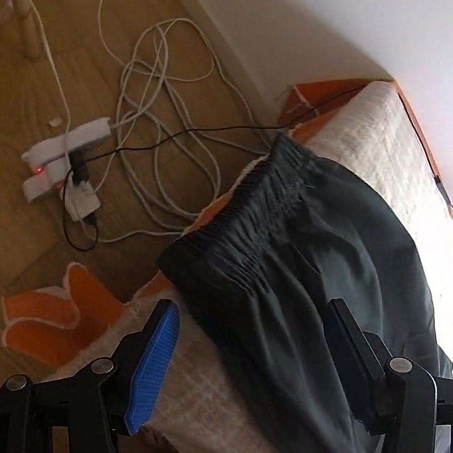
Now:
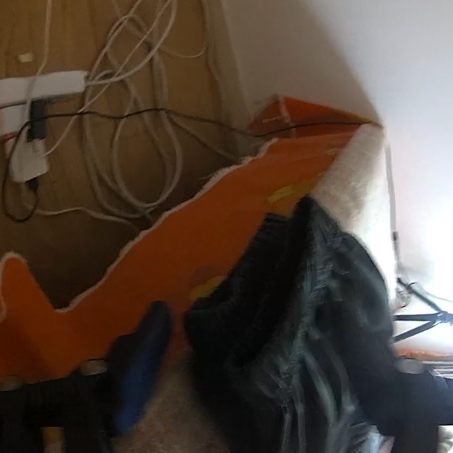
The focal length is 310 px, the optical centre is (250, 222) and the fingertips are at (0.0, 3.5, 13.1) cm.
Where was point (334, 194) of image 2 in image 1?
[325, 142]
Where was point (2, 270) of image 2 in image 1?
[68, 280]
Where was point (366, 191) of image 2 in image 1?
[366, 134]
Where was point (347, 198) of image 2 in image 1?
[339, 142]
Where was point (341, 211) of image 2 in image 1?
[331, 153]
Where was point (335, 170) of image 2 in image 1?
[331, 123]
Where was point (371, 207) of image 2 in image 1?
[376, 148]
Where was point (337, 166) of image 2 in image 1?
[333, 120]
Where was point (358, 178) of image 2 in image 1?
[355, 124]
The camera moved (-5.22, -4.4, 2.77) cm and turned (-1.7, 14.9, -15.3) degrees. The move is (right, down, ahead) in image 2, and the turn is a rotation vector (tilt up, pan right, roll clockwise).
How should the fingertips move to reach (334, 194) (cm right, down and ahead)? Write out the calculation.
Same point in image 1: (325, 142)
Lens distortion: small
Corrected for the turn = (325, 142) rotated by (1.7, -14.9, 15.3) degrees = (263, 147)
Shift in x = 263 - 334 = -71 px
Pixels from centre = 263 - 250 = 13 px
Depth = (focal length * move right - pixels from centre * move ahead) / shift = (310 * (-5.22) - 13 * 2.77) / (-71) = (-1618.2 - 36.01) / (-71) = -1654.21 / (-71) = 23.3 cm
Right of the camera: about 6.5 cm
Down from the camera: about -2.2 cm
From the fingertips = (right, down, depth) - fingertips = (6.5, -2.2, 23.3) - (0.0, 3.5, 13.1) = (6.5, -5.7, 10.2) cm
Between the fingers? no
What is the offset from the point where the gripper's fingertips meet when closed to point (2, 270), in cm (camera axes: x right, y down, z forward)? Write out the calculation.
Same point in image 1: (68, 280)
Lens distortion: too large to triangulate
Depth: about 17.2 cm
Right of the camera: about -18.3 cm
Down from the camera: about 3.5 cm
From the fingertips = (right, down, depth) - fingertips = (-18.3, 3.5, 17.2) - (0.0, 3.5, 13.1) = (-18.3, 0.0, 4.1) cm
Between the fingers? no
